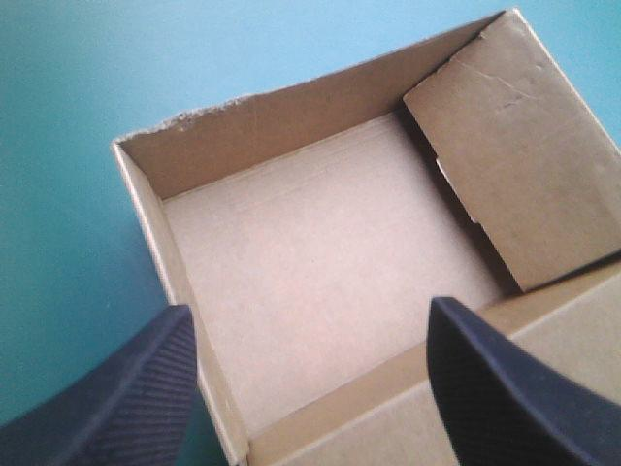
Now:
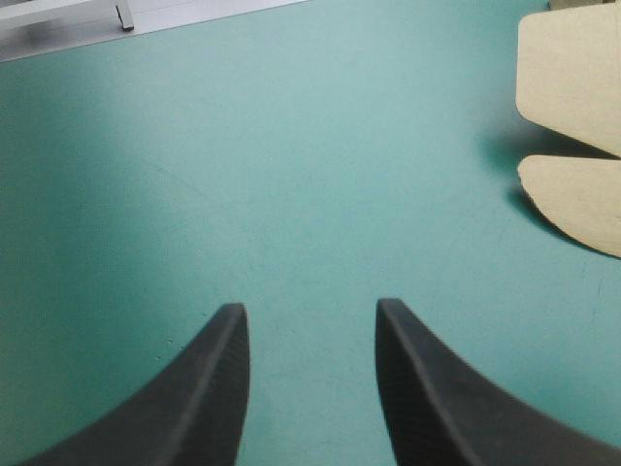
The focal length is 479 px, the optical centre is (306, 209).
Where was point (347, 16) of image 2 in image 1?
out of view
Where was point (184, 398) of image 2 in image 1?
on the gripper
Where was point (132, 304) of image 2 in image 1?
out of view
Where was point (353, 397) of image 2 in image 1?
out of view
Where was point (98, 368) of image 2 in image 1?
out of view
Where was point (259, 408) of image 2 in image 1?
out of view
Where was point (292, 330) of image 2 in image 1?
out of view
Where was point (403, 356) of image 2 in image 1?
on the gripper
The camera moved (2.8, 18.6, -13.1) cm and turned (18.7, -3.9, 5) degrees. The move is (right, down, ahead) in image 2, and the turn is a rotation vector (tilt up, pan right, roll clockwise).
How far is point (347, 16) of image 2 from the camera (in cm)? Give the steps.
Match in image 1: out of view, so can't triangulate
Estimated depth ≈ 63.7 cm
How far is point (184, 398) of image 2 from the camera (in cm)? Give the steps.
Match in image 1: it moves with the camera, so can't triangulate
Estimated depth ≈ 7.6 cm
